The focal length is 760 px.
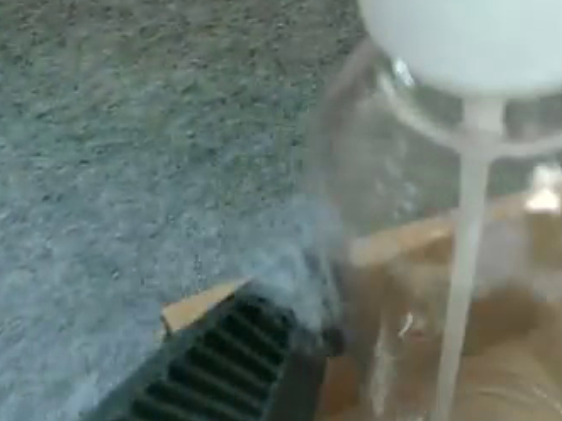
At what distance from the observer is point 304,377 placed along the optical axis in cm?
11.0

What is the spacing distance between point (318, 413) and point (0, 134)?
0.436 ft

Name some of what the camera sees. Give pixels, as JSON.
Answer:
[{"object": "clear bottle", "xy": [506, 223]}]

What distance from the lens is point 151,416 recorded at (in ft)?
0.300

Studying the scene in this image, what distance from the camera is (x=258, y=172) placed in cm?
20.0

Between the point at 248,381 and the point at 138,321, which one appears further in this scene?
the point at 138,321

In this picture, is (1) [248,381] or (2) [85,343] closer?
(1) [248,381]

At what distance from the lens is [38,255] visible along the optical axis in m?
0.195

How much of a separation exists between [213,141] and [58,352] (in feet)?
0.220

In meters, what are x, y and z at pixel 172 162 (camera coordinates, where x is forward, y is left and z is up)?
(0.209, 0.029, 0.013)

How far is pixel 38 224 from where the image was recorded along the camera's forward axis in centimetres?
20.2

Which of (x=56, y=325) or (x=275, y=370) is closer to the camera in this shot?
(x=275, y=370)

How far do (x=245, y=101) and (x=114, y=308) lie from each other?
0.235 feet

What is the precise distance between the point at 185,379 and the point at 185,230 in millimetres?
96

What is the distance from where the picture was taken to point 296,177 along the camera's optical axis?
0.647 feet

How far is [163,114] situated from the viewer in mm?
223

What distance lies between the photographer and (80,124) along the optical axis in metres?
0.226

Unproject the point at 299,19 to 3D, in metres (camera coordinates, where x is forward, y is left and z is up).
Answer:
(0.243, -0.006, 0.061)
